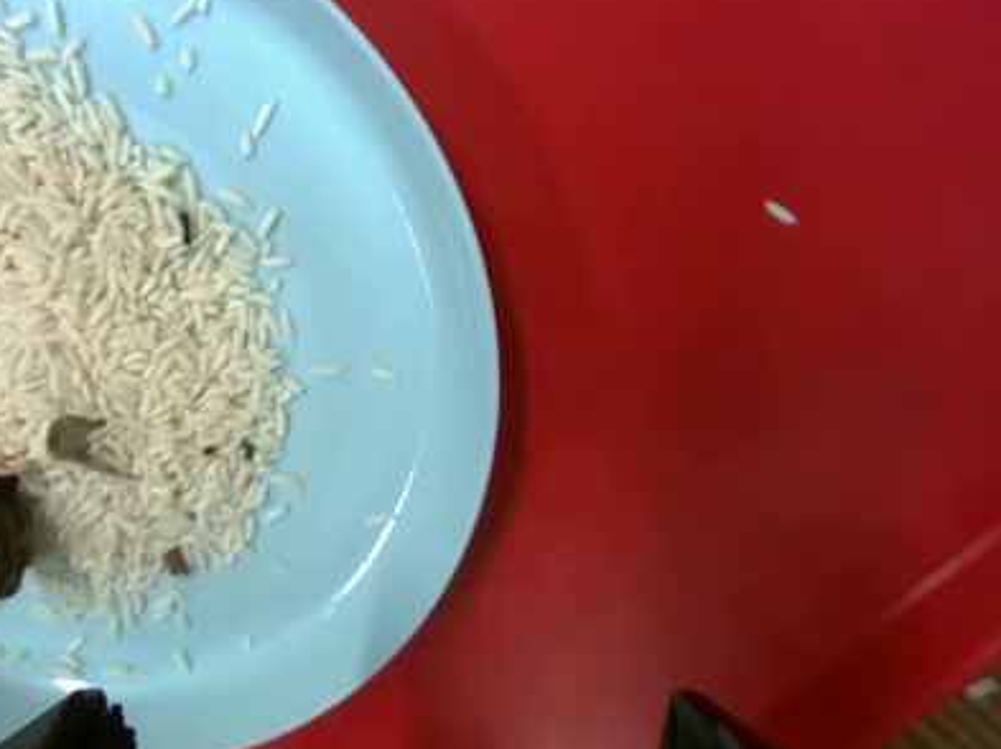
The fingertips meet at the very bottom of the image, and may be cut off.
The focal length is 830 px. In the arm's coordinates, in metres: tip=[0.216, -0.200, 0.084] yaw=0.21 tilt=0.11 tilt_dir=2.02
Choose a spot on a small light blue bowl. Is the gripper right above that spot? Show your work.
Small light blue bowl: pixel (309, 615)
Spot straight below the gripper: (400, 457)
Gap right in the image: about -0.021 m
Gap up in the image: about -0.041 m
Image right, in the arm's axes = (cos(yaw), sin(yaw)) = (cos(0.21), sin(0.21)) = (0.978, 0.208)
Image up, in the arm's axes = (-sin(yaw), cos(yaw)) = (-0.208, 0.978)
Move = gap right * image right + gap up * image up = -0.021 * (0.978, 0.208) + (-0.041) * (-0.208, 0.978) = (-0.012, -0.044) m
Target = tip + move = (0.216, -0.200) + (-0.012, -0.044) = (0.204, -0.244) m
Distance to move = sqrt((-0.012)^2 + (-0.044)^2) = 0.046 m
Lined up (within 0.02 m)? 0.046 >= 0.02, so no
